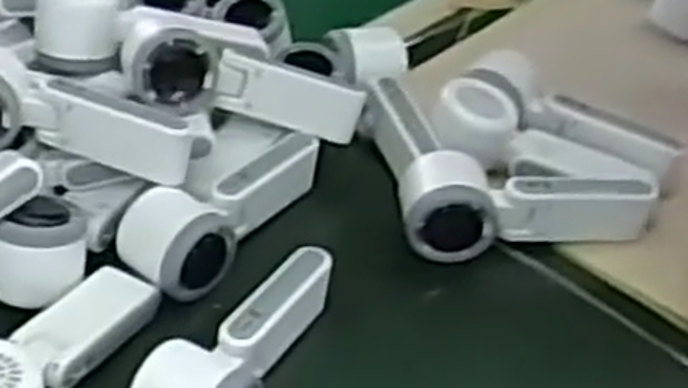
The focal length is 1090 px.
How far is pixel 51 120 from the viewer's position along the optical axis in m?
0.662

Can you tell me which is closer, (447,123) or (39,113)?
(39,113)

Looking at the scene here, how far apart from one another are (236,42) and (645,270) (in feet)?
1.030

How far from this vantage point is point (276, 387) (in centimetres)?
68.5

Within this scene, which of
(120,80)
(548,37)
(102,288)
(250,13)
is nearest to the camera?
(102,288)

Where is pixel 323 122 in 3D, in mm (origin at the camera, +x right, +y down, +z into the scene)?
(-14, -49, 755)

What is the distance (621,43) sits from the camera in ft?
3.222

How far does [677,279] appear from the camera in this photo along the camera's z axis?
2.386ft

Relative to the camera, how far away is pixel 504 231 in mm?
723

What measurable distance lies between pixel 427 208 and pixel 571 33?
0.347 meters

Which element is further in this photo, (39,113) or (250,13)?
(250,13)

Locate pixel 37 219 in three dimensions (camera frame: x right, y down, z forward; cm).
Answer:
(-17.9, 1.5, 62.1)

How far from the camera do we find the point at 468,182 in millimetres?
718

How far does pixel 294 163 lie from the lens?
73.7cm

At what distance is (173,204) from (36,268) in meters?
0.091

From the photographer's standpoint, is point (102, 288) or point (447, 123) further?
point (447, 123)

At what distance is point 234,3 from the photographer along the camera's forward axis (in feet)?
2.791

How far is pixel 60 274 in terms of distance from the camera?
0.632m

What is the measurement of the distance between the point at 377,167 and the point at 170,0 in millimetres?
202

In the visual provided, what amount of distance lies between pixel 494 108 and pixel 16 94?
0.332m

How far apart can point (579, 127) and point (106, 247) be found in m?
0.352

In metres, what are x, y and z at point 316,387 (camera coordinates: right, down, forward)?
(-0.018, 0.120, 0.677)

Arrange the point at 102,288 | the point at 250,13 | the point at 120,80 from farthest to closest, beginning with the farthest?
1. the point at 250,13
2. the point at 120,80
3. the point at 102,288
